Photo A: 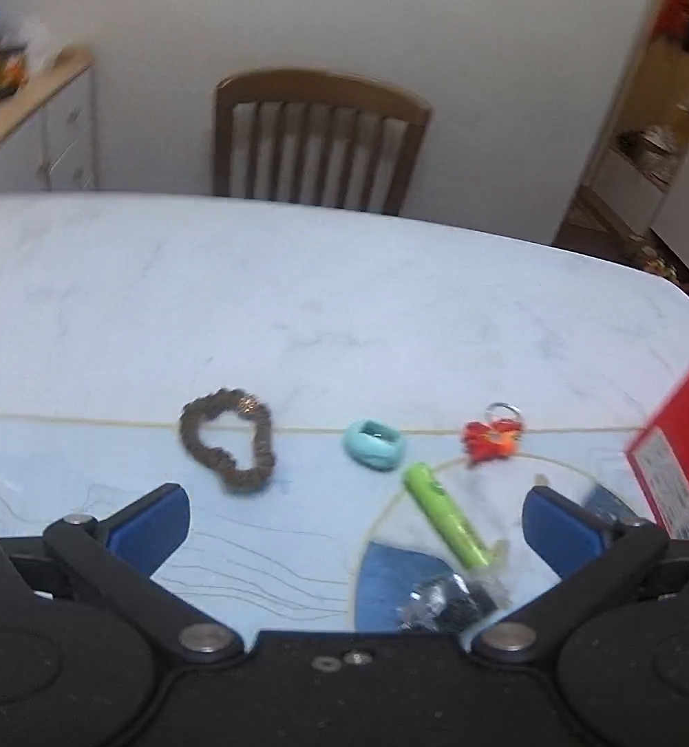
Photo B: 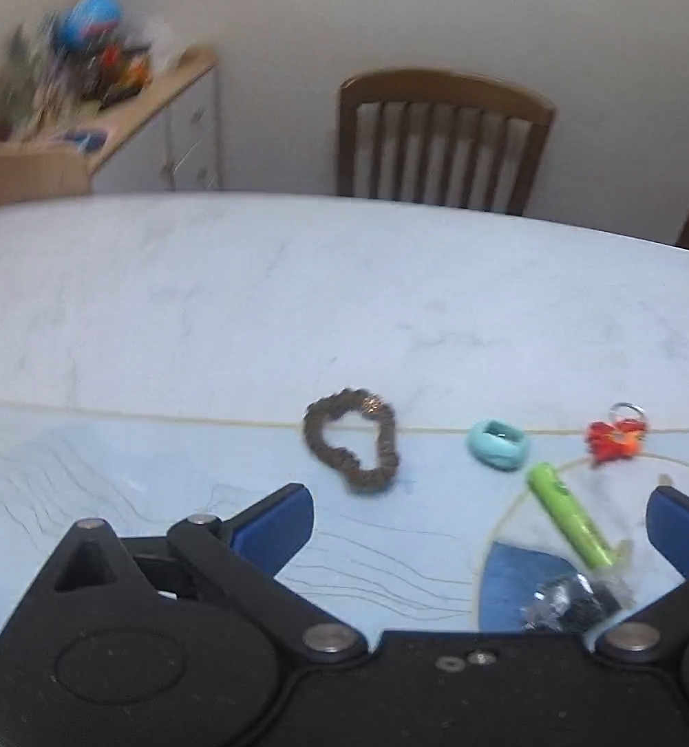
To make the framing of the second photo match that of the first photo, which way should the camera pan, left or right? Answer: right
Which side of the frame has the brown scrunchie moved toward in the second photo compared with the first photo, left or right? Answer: right
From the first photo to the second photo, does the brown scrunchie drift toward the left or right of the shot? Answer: right
